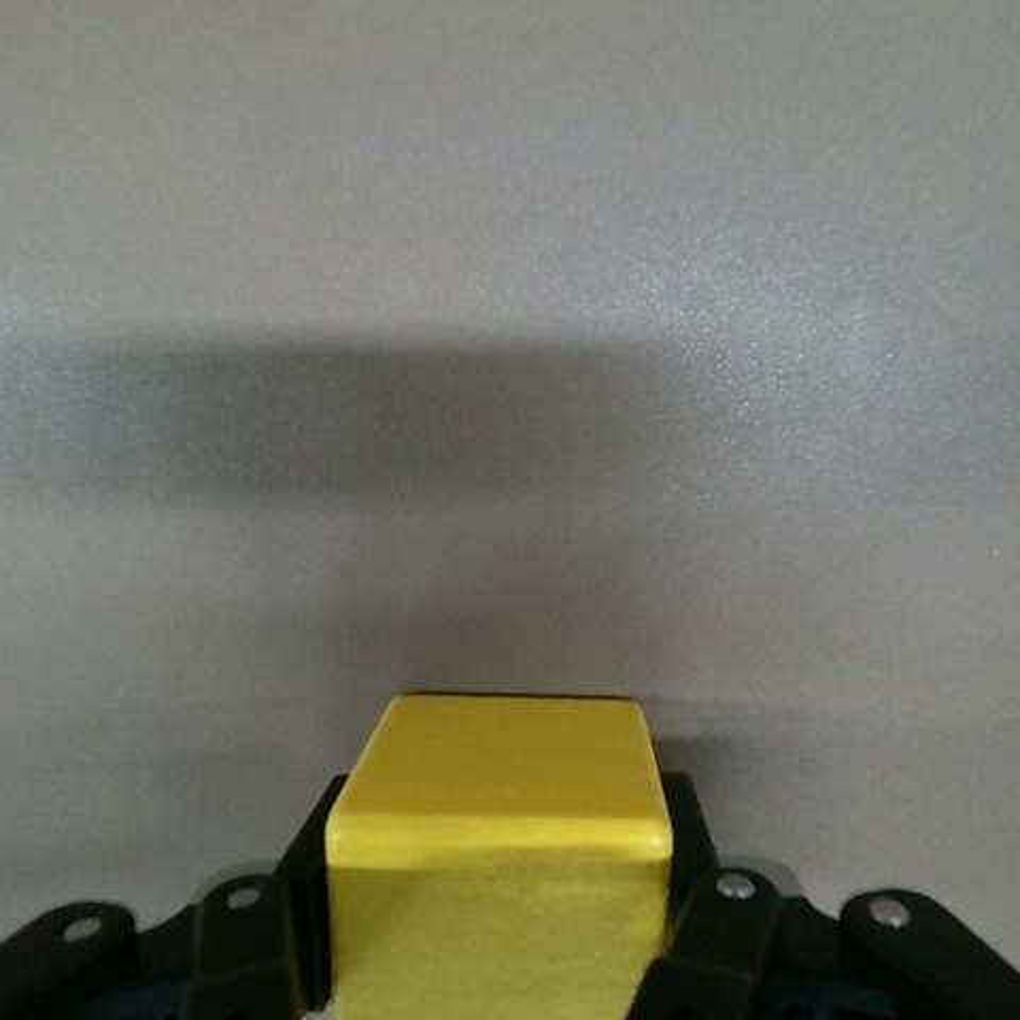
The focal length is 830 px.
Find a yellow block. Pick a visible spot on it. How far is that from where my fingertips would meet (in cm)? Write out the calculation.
Where the fingertips would meet: at (512, 812), depth ≈ 16.4 cm
Yellow block: at (502, 844), depth ≈ 11.7 cm
Ahead = object depth − fingertip depth = 11.7 − 16.4 = -4.7 cm
Right of the fingertips ≈ 0.2 cm
Down from the fingertips ≈ -1.2 cm
Straight-line distance = √(ahead² + right² + down²) = √((-4.7)² + 0.2² + (-1.2)²) = 4.9 cm
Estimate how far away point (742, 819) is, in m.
0.168
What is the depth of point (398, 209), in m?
0.149
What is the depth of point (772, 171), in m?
0.149
